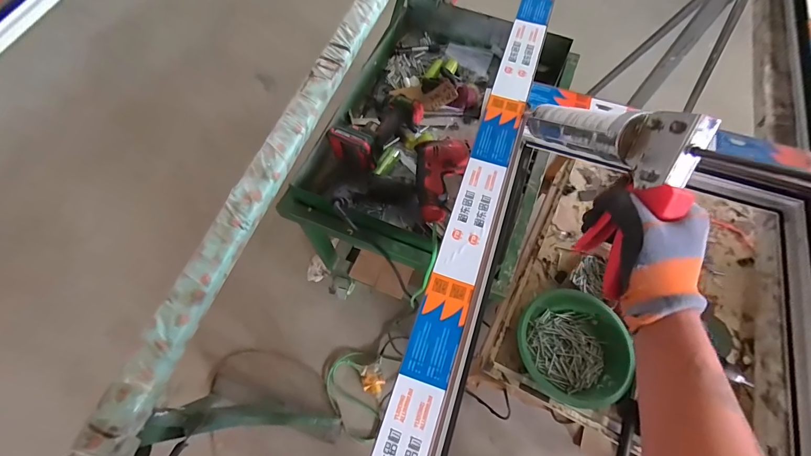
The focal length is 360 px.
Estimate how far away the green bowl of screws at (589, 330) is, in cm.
74.5
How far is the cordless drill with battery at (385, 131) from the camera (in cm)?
85.3
